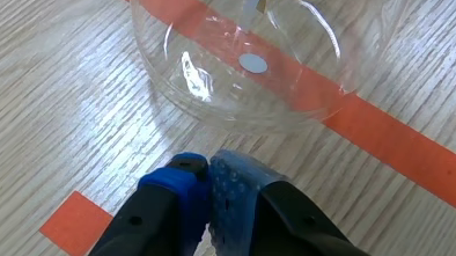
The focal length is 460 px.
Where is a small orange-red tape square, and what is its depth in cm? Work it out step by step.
Location: (78, 222)
Edge pixels: (59, 247), (93, 203)
Span in pixels = √((93 − 59)² + (247 − 203)²) = 56 px
True span ≈ 2.0 cm
Depth = focal length × true span ÷ span in pixels = 460 × 2.0 ÷ 56 = 16.4 cm
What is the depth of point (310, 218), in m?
0.091
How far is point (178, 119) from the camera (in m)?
0.183
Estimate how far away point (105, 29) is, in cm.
20.8
